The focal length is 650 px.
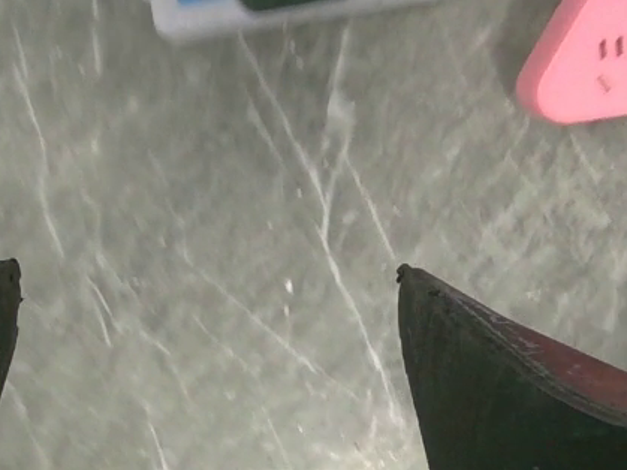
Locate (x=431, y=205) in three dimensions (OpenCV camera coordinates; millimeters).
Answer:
(59, -15, 339)

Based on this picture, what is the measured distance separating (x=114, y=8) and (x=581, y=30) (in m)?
0.228

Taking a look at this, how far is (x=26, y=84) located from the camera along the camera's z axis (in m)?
0.340

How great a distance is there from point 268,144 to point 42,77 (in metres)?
0.132

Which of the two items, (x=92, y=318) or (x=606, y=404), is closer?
(x=606, y=404)

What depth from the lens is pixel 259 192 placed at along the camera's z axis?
1.120 ft

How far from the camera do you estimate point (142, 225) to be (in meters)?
0.345

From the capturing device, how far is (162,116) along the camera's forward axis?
33.9 cm

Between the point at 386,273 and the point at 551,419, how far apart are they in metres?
0.261

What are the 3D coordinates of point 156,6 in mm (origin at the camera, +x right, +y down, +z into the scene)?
(-77, -112, 305)

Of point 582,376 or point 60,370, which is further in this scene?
point 60,370

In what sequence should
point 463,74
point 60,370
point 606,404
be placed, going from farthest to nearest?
point 60,370, point 463,74, point 606,404

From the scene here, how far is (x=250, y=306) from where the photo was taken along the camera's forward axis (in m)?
0.348

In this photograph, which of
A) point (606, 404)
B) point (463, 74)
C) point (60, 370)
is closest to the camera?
point (606, 404)

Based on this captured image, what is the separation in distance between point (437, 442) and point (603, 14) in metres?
0.217

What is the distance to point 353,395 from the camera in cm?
35.0

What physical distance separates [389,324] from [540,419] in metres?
0.262

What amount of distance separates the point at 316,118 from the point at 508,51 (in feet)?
0.328

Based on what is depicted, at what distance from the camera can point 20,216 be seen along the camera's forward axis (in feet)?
1.139

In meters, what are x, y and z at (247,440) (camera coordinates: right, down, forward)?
(-0.037, 0.112, 0.355)

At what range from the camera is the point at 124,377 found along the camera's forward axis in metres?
0.354

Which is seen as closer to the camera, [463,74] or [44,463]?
[463,74]

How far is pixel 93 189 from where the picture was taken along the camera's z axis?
344 mm
